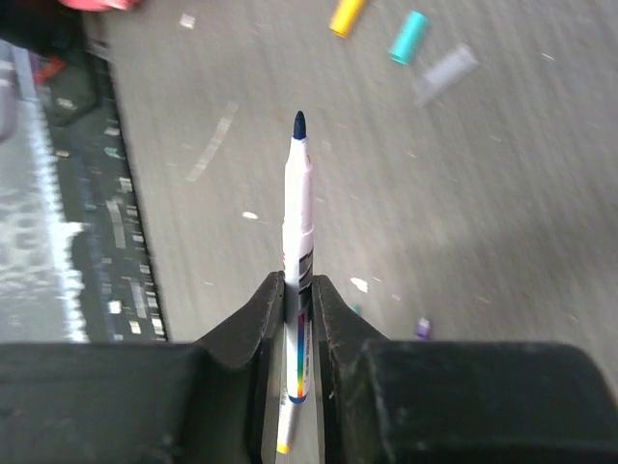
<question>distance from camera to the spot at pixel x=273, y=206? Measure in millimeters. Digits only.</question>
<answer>305</answer>
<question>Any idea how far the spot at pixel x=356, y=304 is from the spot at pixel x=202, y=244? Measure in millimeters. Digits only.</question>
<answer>147</answer>
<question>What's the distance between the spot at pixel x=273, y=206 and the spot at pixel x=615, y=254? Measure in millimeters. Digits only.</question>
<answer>224</answer>
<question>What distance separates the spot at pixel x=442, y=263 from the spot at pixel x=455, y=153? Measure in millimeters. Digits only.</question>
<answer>73</answer>
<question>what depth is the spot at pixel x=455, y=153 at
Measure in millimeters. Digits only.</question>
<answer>248</answer>
